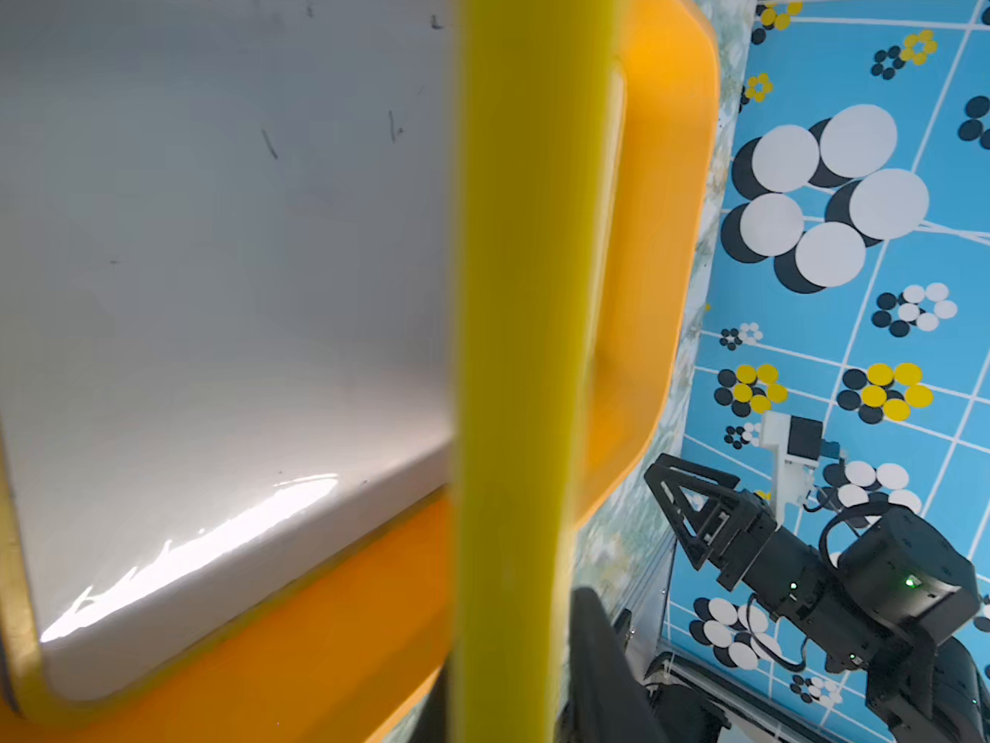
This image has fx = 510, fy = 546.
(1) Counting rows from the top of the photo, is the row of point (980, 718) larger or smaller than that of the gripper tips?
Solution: The row number is larger for point (980, 718).
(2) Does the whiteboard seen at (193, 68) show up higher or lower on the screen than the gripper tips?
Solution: The whiteboard seen at (193, 68) is higher in the shot.
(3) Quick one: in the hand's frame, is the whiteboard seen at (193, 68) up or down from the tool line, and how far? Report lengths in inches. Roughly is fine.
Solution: Move the gripper 3 in up.
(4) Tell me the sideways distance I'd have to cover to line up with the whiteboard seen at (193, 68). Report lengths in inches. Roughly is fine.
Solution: 3 in to the left, approximately.
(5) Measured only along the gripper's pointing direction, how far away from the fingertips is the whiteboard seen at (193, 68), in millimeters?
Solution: 86 mm from the fingertips.
